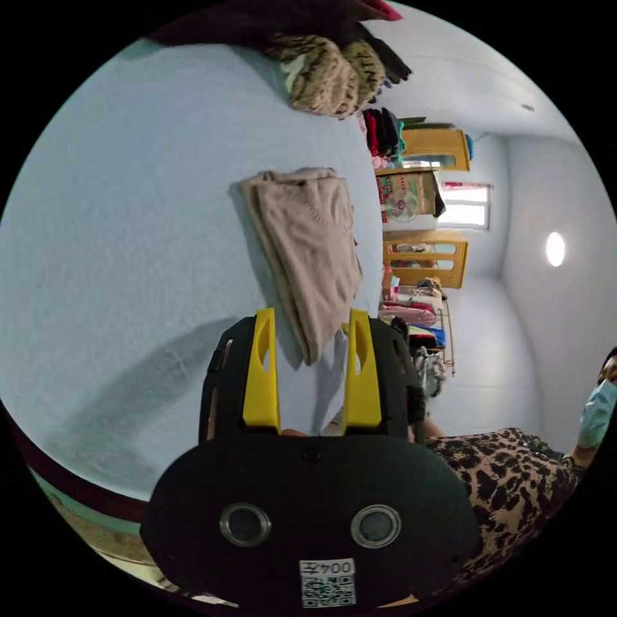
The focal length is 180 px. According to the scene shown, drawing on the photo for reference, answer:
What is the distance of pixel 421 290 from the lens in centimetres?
265.8

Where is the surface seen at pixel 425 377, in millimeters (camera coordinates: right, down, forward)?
(1288, 714, 1760)

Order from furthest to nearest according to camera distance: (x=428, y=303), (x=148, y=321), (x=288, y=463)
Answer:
(x=428, y=303) → (x=148, y=321) → (x=288, y=463)

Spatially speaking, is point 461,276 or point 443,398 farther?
point 461,276

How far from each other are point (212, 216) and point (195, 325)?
0.234 ft

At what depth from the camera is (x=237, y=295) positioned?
0.12 m

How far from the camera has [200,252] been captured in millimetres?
97

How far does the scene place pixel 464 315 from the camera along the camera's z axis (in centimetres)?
246.9

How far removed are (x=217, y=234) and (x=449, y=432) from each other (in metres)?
2.70

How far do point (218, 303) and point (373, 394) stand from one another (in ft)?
0.35

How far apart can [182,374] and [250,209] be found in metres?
0.13

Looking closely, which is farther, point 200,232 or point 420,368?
point 420,368

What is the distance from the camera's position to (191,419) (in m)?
0.09

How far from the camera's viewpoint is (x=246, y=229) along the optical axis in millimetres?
126

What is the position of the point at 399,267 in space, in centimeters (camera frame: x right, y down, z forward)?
(177.4, -95.4, 336.7)

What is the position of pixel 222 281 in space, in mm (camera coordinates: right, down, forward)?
(-61, -23, 112)

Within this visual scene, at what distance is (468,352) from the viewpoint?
81.63 inches

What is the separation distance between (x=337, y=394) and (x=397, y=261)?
150.84 inches

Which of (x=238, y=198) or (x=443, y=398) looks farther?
(x=443, y=398)

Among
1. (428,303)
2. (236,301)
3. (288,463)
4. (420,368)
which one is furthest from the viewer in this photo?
(428,303)

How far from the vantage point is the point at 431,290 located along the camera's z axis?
254.2 cm

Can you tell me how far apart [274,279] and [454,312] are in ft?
11.48

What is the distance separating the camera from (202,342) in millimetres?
102
